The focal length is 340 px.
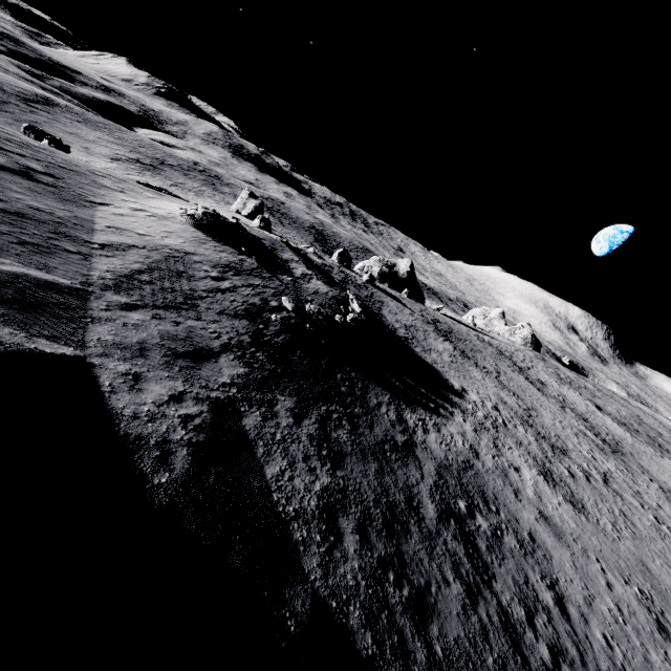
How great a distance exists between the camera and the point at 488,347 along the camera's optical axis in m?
51.4

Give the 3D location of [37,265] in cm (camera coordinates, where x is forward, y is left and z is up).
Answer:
(1001, 890, 208)

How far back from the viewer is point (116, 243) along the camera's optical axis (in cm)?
1398

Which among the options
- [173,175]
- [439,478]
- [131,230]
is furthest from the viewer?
[173,175]

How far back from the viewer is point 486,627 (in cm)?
841

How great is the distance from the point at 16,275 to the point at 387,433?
44.1 feet

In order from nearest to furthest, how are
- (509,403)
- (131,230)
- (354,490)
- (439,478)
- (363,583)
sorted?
(363,583)
(354,490)
(439,478)
(131,230)
(509,403)

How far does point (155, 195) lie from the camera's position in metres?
24.8

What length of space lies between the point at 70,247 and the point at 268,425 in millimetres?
9530

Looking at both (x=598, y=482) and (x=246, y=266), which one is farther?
(x=598, y=482)

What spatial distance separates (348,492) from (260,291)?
1164cm

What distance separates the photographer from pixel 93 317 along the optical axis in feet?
31.2

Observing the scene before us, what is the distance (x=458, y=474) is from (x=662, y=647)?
8.36 meters

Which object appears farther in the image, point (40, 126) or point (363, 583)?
point (40, 126)

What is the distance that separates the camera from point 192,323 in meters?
12.6

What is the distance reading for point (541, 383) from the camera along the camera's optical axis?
158ft

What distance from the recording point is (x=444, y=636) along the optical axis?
24.0 ft

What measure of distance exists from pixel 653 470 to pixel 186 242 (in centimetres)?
4937

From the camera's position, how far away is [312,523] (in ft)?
25.6

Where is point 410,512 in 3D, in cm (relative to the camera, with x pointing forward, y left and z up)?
(1076, -240, -566)

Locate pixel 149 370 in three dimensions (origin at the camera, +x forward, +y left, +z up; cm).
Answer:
(897, 497, -94)

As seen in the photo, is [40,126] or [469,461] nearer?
[469,461]

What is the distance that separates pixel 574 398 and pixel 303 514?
186 ft
